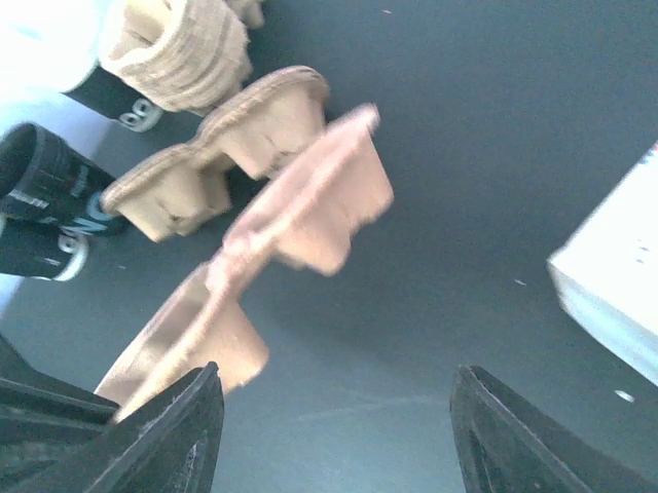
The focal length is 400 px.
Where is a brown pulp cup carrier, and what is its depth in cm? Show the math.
Position in the image: (175, 190)
Endpoints: (132, 222), (326, 84)
Apparent size = √((326 - 132)² + (222 - 84)²) = 238 px
Real size ≈ 19.6 cm
Distance = focal length · real size / apparent size = 400 · 19.6 / 238 = 32.9 cm
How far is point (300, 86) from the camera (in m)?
0.295
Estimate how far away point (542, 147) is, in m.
0.275
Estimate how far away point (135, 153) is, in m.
0.485
